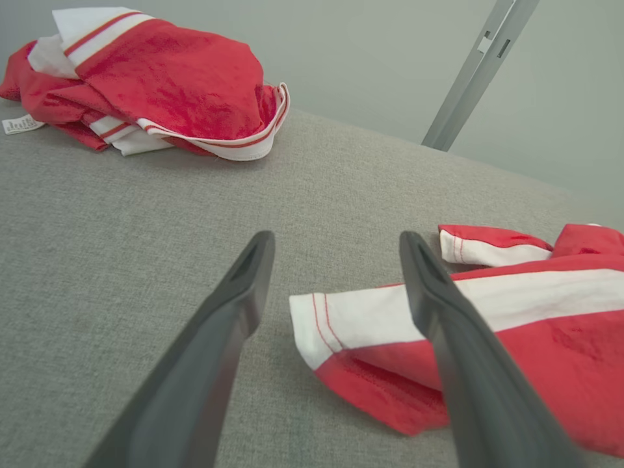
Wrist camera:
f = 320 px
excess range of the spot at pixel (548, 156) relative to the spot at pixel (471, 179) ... 362 mm
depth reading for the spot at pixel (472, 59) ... 614 mm
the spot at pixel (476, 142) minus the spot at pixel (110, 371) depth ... 588 mm
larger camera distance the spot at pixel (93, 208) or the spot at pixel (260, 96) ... The spot at pixel (260, 96)
